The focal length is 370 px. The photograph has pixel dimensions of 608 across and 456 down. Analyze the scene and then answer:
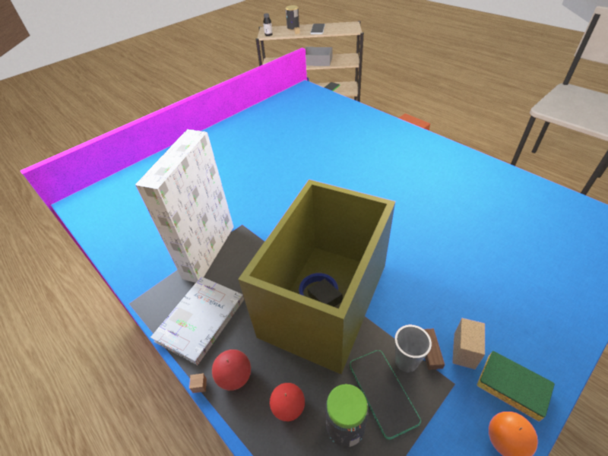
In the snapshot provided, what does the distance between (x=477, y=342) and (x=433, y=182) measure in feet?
1.850

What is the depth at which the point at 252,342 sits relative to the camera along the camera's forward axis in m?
0.817

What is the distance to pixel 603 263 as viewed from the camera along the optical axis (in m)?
0.910

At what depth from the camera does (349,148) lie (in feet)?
4.260

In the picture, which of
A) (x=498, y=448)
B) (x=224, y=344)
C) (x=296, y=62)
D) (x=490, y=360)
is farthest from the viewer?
(x=296, y=62)

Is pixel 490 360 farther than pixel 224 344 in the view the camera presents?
No

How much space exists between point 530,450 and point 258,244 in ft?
2.331

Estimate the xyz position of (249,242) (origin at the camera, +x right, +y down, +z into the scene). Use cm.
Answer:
(-14.8, 3.8, 102.1)

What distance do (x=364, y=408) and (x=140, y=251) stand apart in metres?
0.726

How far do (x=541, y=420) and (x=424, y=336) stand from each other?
249 millimetres

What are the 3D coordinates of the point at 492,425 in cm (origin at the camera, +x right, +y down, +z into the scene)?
(32.2, 33.9, 64.1)

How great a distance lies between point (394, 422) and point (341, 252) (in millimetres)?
405

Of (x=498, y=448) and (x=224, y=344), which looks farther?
(x=224, y=344)

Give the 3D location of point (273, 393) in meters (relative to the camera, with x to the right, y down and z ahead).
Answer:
(-0.055, 0.305, 0.691)

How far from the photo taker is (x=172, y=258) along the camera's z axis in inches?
34.84

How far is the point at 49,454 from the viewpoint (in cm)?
137.3

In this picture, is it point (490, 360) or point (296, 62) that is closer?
point (490, 360)

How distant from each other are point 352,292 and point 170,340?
431 mm

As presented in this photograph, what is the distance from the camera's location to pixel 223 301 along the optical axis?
2.850 ft

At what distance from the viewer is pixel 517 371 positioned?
28.24 inches

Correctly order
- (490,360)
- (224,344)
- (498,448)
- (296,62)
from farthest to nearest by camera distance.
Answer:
(296,62)
(224,344)
(490,360)
(498,448)

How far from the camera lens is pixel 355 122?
55.56 inches

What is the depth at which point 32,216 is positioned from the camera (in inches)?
89.88
